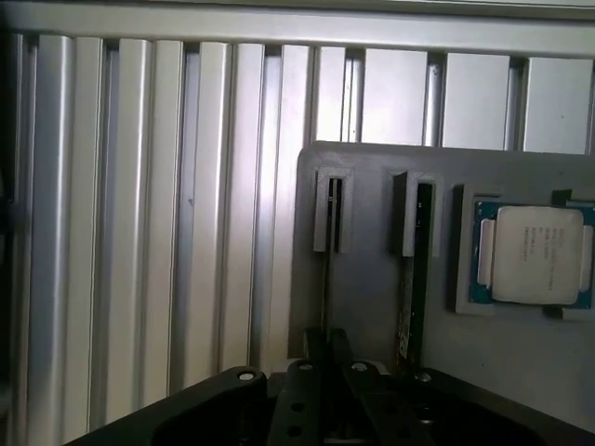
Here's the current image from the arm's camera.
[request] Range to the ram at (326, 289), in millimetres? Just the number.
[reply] 174
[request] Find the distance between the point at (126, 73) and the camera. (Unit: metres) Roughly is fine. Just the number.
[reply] 0.18
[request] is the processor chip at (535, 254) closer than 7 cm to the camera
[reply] No
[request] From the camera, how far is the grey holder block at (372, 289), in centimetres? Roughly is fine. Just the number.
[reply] 17
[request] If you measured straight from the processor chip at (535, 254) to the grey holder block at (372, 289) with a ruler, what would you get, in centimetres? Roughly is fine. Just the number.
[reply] 7
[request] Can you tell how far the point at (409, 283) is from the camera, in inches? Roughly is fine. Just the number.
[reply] 6
